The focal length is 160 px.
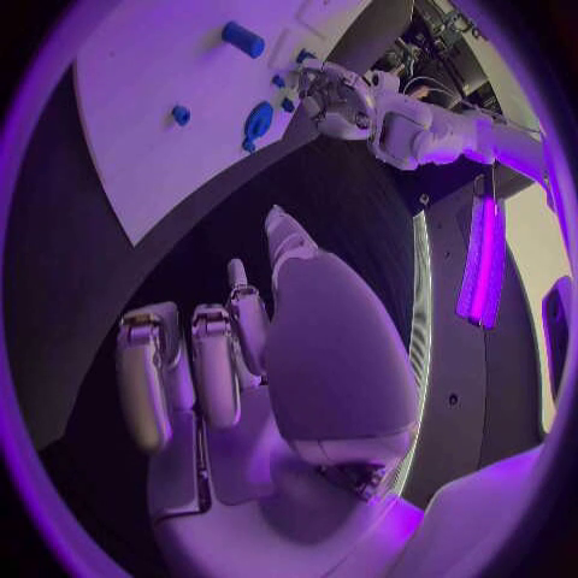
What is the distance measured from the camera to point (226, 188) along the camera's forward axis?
1.093ft

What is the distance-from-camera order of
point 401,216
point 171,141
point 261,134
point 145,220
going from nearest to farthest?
point 171,141 → point 145,220 → point 261,134 → point 401,216

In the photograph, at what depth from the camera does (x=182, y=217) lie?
0.255 m

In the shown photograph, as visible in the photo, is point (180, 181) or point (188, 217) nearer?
point (180, 181)

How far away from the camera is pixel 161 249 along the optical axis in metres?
0.254

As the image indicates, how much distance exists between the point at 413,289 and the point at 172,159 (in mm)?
2156

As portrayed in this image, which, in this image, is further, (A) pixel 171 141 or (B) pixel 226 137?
(B) pixel 226 137

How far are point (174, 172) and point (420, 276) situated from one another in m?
2.319

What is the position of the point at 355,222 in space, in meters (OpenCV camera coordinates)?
(0.537, -0.400, 1.112)

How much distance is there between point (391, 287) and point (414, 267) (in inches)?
35.27

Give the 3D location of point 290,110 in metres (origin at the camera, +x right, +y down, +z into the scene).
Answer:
(0.012, -0.277, 0.241)

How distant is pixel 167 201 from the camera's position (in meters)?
0.182

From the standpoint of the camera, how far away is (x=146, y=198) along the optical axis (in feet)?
0.452

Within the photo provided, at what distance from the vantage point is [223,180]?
0.293 metres

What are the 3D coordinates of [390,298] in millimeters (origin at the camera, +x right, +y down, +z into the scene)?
(895, 64, 1193)

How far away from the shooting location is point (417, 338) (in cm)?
122.7

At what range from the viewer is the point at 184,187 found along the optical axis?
0.647ft

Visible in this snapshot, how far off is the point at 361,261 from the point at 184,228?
1.068 metres

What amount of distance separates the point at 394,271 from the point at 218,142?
63.11 inches

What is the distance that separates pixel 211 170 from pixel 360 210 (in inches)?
50.36

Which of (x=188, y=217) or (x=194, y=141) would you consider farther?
(x=188, y=217)

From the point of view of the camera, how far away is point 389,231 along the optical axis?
1.453m

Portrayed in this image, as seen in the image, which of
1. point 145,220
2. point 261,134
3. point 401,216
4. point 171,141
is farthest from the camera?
point 401,216
